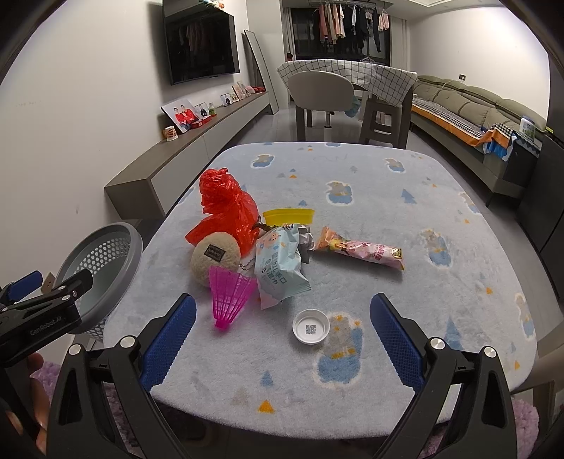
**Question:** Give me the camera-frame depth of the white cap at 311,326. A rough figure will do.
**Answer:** 23 centimetres.

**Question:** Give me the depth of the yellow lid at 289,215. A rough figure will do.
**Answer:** 29 centimetres.

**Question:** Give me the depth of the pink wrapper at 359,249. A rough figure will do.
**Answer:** 28 centimetres.

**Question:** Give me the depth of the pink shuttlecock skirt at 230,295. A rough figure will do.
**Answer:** 22 centimetres.

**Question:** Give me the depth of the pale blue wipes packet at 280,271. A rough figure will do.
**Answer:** 23 centimetres.

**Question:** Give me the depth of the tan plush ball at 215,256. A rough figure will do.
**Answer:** 26 centimetres.

